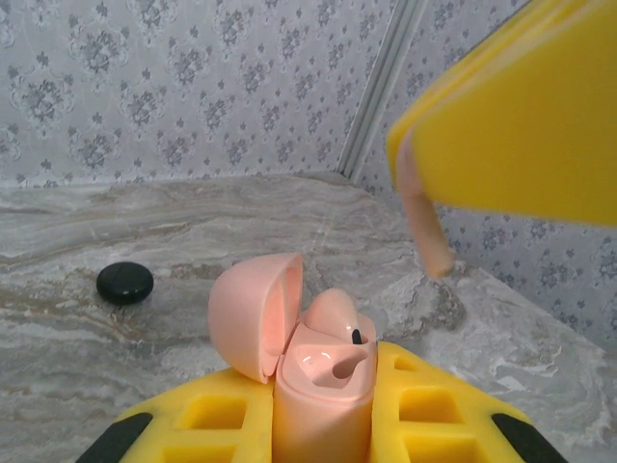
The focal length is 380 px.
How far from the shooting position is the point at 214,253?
0.461 metres

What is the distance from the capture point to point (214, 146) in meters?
0.626

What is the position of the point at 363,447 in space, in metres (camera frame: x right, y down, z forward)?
(0.011, 0.040, 0.070)

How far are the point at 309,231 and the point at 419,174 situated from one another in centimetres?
52.0

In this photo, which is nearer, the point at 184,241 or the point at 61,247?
the point at 61,247

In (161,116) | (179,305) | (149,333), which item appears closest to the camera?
(149,333)

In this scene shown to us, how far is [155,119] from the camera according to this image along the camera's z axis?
1.755 ft

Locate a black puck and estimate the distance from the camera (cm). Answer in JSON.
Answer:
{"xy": [123, 282], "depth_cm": 35.0}

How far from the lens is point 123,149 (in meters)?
0.527

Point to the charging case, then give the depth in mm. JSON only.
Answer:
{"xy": [323, 365], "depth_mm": 78}

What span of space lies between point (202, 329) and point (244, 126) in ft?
1.305

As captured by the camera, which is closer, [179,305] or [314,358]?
[314,358]

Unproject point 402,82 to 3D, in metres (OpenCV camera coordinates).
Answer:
(0.204, -0.317, 0.800)

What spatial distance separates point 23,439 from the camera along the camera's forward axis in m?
0.236

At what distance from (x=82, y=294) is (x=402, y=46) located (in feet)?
2.427

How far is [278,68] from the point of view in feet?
2.064

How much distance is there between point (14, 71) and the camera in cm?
40.1

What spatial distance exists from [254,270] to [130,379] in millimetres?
270

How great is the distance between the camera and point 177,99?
0.541 metres
